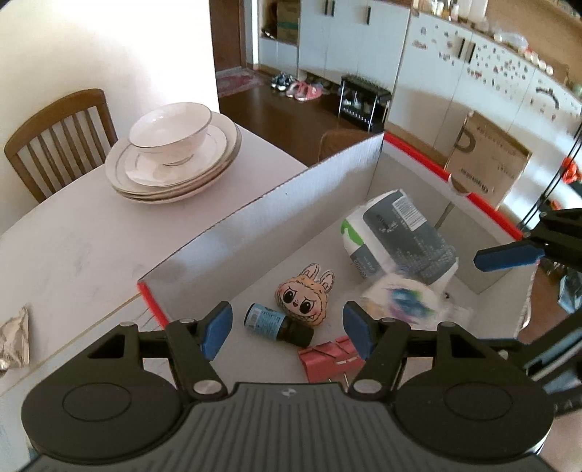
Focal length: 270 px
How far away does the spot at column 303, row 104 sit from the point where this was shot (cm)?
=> 203.9
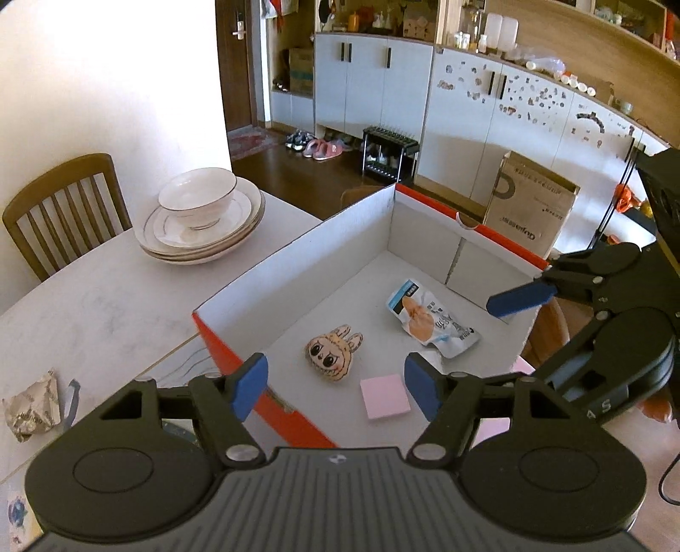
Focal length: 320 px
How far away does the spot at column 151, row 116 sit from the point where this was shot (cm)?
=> 86.2
